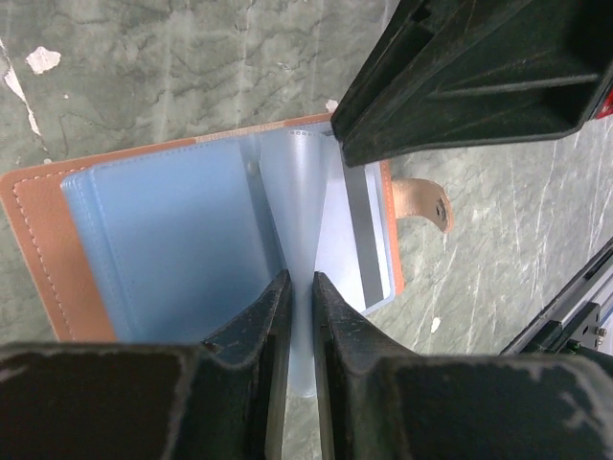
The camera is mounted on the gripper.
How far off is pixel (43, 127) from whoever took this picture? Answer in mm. approx. 112 millimeters
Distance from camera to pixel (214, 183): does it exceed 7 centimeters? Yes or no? yes
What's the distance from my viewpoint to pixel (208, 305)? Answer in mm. approx. 139 millimeters
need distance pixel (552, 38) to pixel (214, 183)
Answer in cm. approx. 11.7 centimeters
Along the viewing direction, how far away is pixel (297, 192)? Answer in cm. approx. 13.2 centimeters
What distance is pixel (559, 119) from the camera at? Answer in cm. approx. 12.7 centimeters
